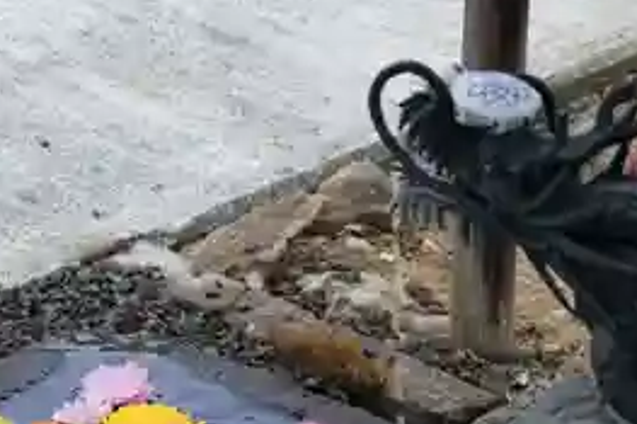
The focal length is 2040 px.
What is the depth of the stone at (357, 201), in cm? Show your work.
Endpoints: (316, 189), (393, 189)
Real size ≈ 15.8 cm
Size in pixels = 393 - 316 = 77 px
Depth = focal length × real size / size in pixels = 2040 × 15.8 / 77 = 418.6 cm
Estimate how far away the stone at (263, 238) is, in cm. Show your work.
Endpoints: (196, 271), (326, 199)
Real size ≈ 29.1 cm
Size in pixels = √((326 - 196)² + (271 - 199)²) = 149 px
Depth = focal length × real size / size in pixels = 2040 × 29.1 / 149 = 398.4 cm
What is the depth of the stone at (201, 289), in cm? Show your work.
Endpoints: (166, 282), (246, 291)
Real size ≈ 14.6 cm
Size in pixels = √((246 - 166)² + (291 - 282)²) = 81 px
Depth = focal length × real size / size in pixels = 2040 × 14.6 / 81 = 367.7 cm
